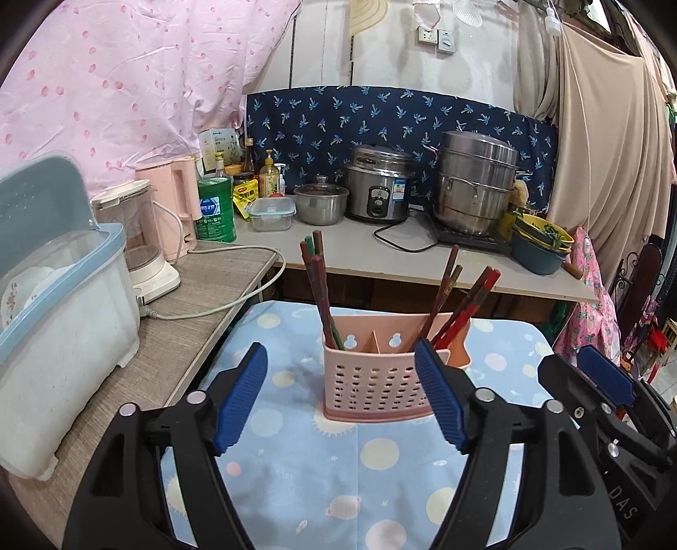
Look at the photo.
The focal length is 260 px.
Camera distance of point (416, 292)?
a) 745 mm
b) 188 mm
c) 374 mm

a

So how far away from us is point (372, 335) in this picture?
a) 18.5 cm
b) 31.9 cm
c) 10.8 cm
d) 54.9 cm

b

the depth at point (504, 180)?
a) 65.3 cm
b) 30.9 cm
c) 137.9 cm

a

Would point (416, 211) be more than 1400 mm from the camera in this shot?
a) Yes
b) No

b

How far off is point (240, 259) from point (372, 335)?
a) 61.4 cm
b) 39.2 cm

b

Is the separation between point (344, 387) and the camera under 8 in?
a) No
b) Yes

a

